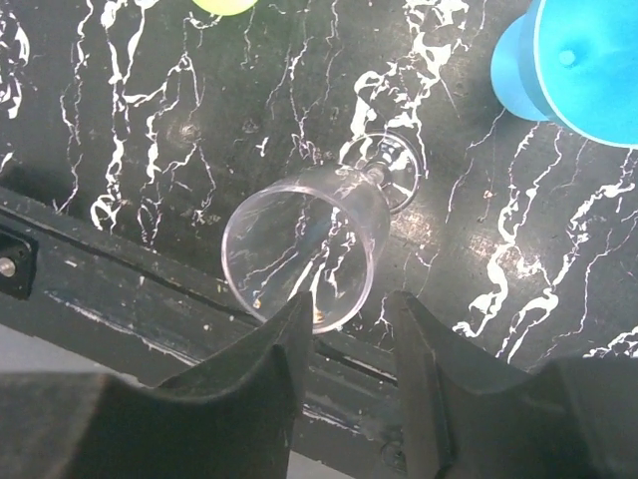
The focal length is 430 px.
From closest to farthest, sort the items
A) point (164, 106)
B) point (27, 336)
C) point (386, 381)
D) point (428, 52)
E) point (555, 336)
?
point (428, 52) → point (555, 336) → point (164, 106) → point (386, 381) → point (27, 336)

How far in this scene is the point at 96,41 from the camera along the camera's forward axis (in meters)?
0.371

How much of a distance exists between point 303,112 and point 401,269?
150 millimetres

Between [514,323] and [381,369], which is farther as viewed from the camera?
[381,369]

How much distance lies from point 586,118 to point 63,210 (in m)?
0.438

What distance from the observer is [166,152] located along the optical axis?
1.259ft

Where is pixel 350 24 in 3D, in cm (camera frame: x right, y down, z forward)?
(2.3, -15.7, 31.5)

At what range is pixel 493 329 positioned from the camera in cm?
35.3

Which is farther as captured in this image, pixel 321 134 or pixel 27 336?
pixel 27 336

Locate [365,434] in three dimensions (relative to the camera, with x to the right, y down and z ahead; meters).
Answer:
(0.046, 0.190, 0.416)

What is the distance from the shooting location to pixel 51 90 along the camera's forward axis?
15.57 inches

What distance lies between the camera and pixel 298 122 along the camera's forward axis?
13.64 inches

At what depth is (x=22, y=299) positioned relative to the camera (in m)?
0.475

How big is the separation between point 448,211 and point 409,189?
0.116 feet

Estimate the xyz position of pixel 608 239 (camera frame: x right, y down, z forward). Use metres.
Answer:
(0.220, 0.000, 0.309)

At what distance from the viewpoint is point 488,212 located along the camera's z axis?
12.88 inches

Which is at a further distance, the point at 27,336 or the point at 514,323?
the point at 27,336

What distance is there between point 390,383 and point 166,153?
0.939 feet

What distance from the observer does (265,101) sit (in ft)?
1.144

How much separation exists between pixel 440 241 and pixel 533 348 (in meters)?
0.123

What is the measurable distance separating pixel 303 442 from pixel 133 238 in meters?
0.260

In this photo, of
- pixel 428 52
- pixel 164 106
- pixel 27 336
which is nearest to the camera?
pixel 428 52

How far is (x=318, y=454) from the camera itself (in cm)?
43.6
